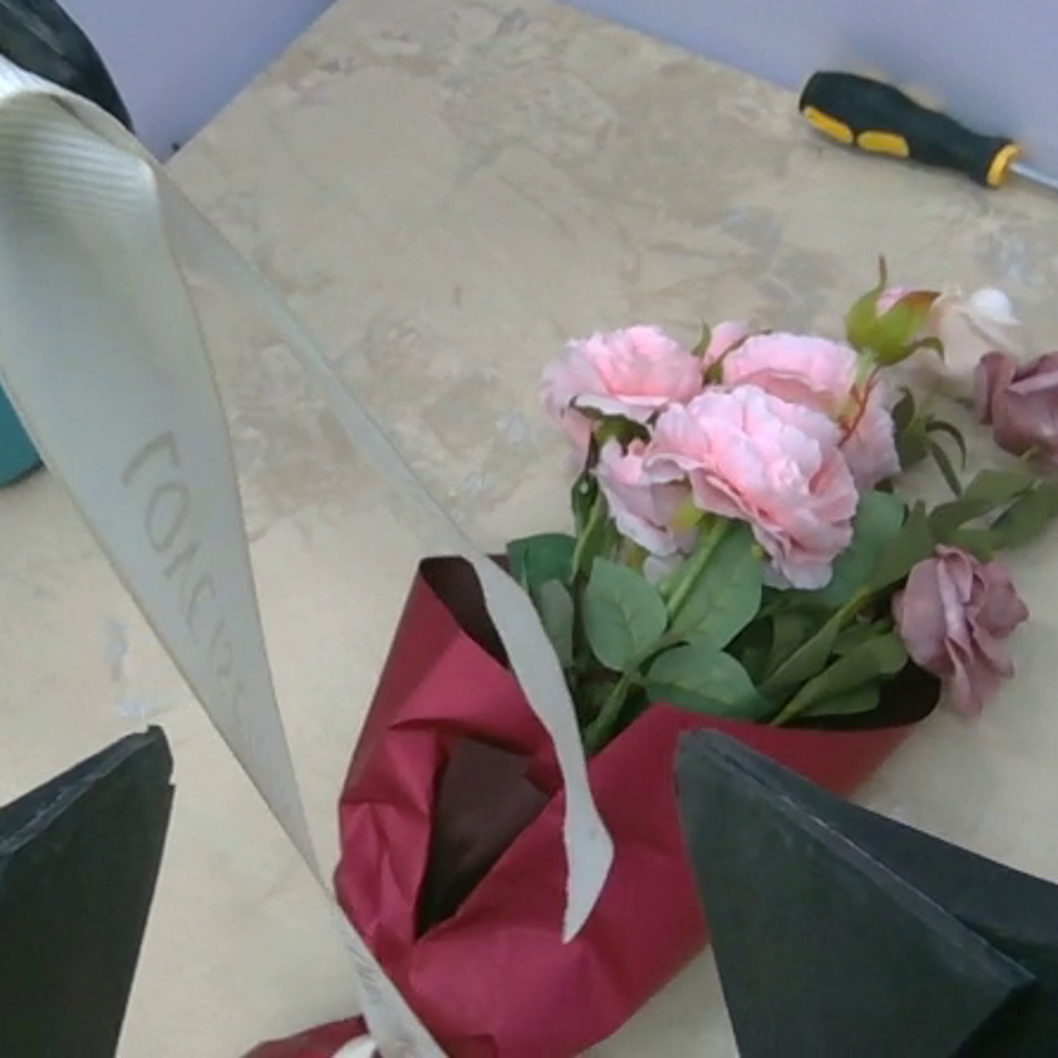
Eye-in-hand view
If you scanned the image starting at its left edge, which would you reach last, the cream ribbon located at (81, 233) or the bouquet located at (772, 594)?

the bouquet

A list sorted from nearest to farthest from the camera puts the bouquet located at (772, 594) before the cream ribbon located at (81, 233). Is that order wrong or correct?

wrong

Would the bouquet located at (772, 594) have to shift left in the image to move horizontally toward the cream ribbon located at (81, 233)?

yes

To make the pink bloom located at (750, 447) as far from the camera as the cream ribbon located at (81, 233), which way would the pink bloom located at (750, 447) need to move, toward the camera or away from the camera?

toward the camera

